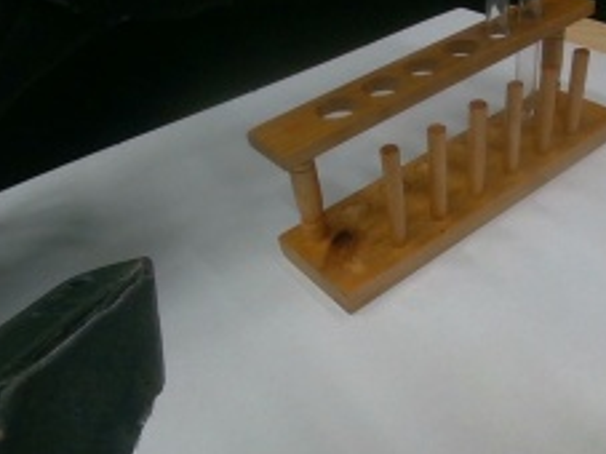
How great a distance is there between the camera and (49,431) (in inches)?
2.56

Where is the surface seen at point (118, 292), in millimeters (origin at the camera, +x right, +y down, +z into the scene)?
(-24, 9, 80)

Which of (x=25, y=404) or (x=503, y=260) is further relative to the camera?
(x=503, y=260)

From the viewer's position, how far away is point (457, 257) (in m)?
0.316

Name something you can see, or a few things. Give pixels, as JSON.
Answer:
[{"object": "rack", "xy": [447, 142]}]

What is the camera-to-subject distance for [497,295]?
0.289 meters

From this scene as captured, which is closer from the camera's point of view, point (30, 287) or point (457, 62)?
point (457, 62)

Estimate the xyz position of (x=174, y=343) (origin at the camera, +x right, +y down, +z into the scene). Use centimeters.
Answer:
(-6.5, 6.1, 31.0)

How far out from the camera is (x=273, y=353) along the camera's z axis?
0.290 m

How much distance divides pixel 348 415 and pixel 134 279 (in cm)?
19.1

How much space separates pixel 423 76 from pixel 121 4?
152mm

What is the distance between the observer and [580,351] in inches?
9.90

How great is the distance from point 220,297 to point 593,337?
19.7cm

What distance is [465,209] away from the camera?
32.3 centimetres

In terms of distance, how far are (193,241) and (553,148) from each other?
0.234 metres

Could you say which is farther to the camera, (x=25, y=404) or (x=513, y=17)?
(x=513, y=17)

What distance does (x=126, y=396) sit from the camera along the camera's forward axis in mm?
80

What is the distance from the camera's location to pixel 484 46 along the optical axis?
12.65 inches
